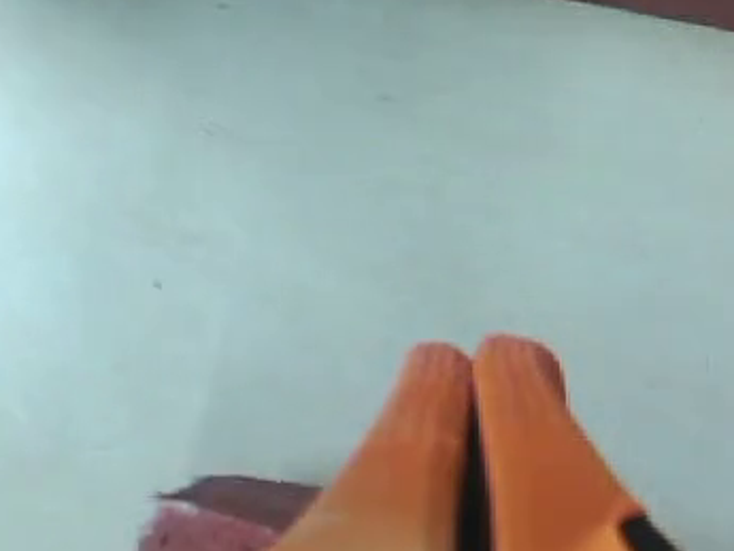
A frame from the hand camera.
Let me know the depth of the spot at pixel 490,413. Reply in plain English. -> The camera sees the spot at pixel 490,413 at a depth of 9.8 cm.
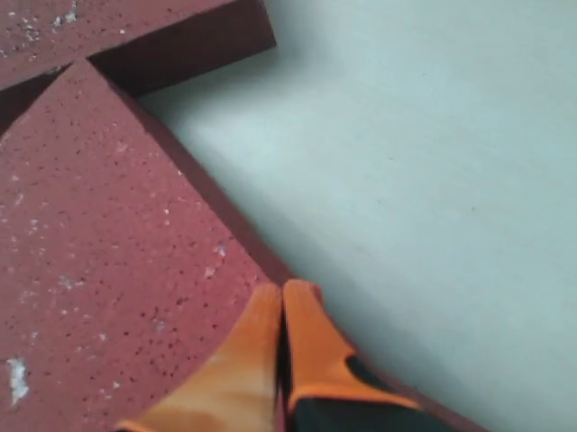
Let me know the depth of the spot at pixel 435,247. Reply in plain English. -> The camera sees the spot at pixel 435,247 at a depth of 22.3 cm.
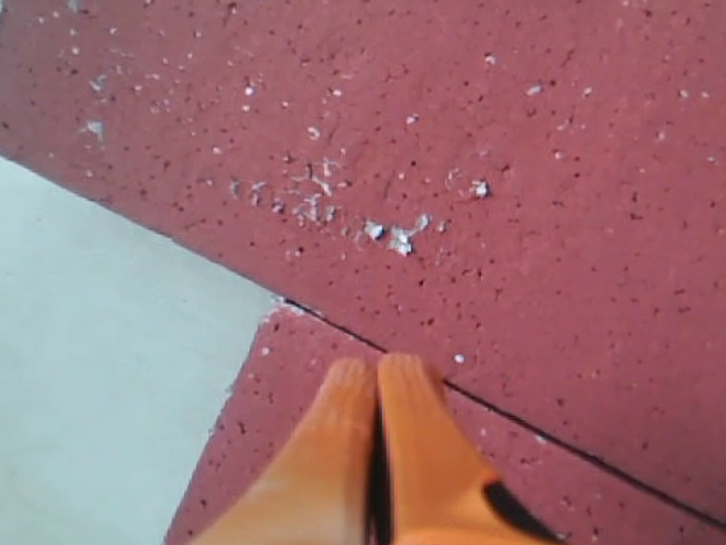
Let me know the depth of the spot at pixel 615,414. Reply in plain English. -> The camera sees the spot at pixel 615,414 at a depth of 18.4 cm.
